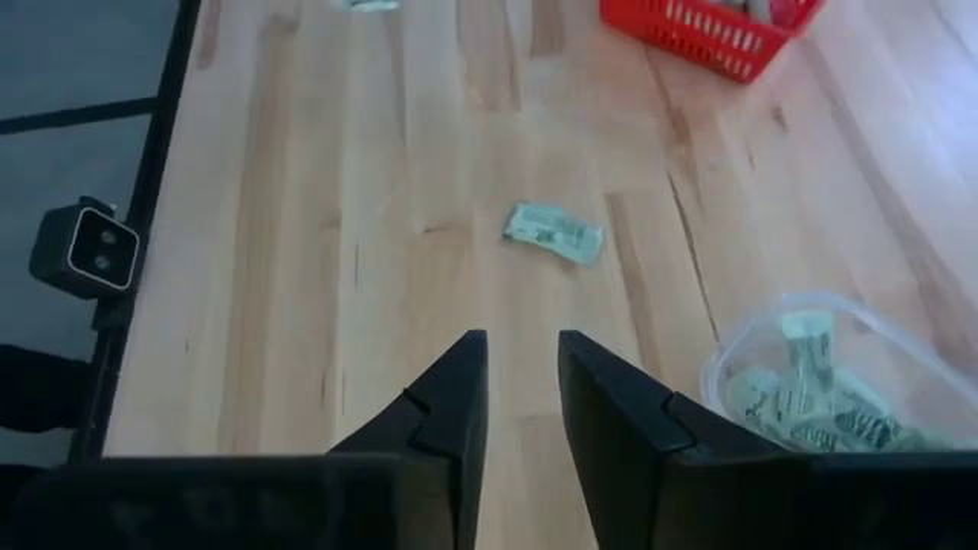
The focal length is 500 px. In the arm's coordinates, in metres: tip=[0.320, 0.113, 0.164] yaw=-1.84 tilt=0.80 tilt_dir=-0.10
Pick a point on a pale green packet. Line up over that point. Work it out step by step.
Pale green packet: pixel (541, 226)
Going straight down, the gripper lands at: (560, 441)
Error right in the picture ~ -0.005 m
Error up in the picture ~ 0.129 m
Picture right, in the arm's axes = (cos(yaw), sin(yaw)) = (cos(-1.84), sin(-1.84)) = (-0.266, -0.964)
Picture up, in the arm's axes = (-sin(yaw), cos(yaw)) = (0.964, -0.266)
Move = error right * picture right + error up * picture up = -0.005 * (-0.266, -0.964) + 0.129 * (0.964, -0.266) = (0.126, -0.029) m
Target = tip + move = (0.320, 0.113) + (0.126, -0.029) = (0.446, 0.084) m
Length of the move = sqrt(0.126**2 + (-0.029)**2) = 0.129 m
Lined up before the move (within 0.02 m)? 0.129 >= 0.02, so no
